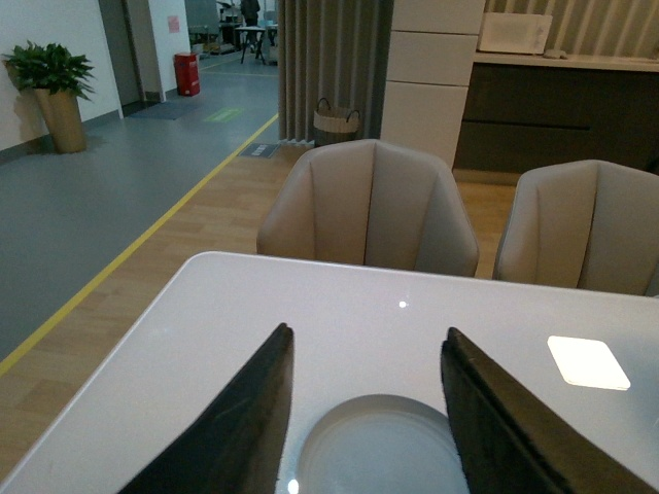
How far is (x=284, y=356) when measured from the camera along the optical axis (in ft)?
0.278

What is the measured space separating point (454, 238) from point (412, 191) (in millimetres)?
136

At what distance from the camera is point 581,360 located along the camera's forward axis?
23.53 inches

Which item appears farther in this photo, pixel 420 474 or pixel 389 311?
pixel 389 311

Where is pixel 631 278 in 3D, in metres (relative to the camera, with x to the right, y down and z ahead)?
(0.672, 0.057, 0.904)

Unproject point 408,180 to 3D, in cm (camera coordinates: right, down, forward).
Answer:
(17.2, -15.7, 89.5)

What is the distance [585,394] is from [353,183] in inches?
22.79

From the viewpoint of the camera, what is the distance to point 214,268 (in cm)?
79.0

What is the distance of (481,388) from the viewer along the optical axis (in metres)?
0.077

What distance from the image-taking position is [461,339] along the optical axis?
89 millimetres

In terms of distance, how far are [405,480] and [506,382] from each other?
40.2cm

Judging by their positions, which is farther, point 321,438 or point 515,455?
point 321,438

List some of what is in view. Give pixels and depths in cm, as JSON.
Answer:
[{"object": "plate", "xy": [377, 447], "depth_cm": 45.1}]

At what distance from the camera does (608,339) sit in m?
0.639

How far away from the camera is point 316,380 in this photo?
541 mm

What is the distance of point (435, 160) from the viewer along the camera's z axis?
0.899 metres

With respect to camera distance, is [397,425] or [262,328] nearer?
[397,425]

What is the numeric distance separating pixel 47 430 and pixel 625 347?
798 mm
